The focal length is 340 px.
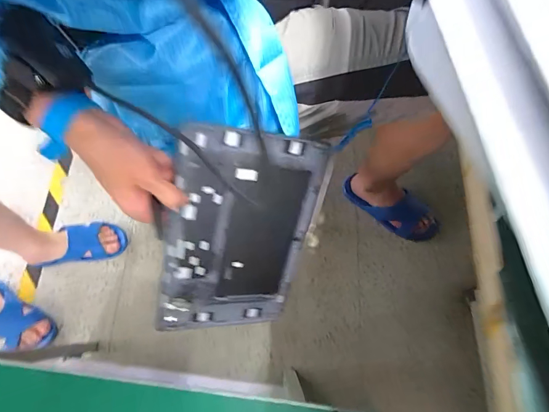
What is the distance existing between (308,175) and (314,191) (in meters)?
0.022

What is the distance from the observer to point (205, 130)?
1.097ft

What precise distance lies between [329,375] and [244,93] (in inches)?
26.49

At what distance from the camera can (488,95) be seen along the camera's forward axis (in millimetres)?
150

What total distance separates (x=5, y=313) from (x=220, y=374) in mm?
538

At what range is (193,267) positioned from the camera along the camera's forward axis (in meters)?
0.397

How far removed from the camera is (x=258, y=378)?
0.784m

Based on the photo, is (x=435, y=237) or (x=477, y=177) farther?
(x=435, y=237)

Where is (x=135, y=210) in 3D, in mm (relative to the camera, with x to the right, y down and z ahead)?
(-129, 4, 319)

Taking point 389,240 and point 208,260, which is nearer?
point 208,260

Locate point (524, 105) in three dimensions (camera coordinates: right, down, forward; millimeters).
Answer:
(98, -39, 134)

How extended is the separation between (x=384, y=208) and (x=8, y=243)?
33.08 inches

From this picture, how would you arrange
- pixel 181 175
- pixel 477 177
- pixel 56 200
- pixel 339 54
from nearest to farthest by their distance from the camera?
pixel 477 177, pixel 181 175, pixel 339 54, pixel 56 200

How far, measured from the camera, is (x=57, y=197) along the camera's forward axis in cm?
95.7

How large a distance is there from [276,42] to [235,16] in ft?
0.168

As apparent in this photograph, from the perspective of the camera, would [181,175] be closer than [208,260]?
Yes

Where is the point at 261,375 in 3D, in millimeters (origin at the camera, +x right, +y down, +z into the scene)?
(-30, 391, 787)

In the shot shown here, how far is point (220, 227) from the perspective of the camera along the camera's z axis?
1.260ft

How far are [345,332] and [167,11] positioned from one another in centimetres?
74.4

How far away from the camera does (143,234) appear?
90.0cm

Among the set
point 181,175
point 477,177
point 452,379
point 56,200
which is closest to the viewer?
point 477,177

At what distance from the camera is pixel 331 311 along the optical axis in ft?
2.717

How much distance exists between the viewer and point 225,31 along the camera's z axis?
1.163 ft
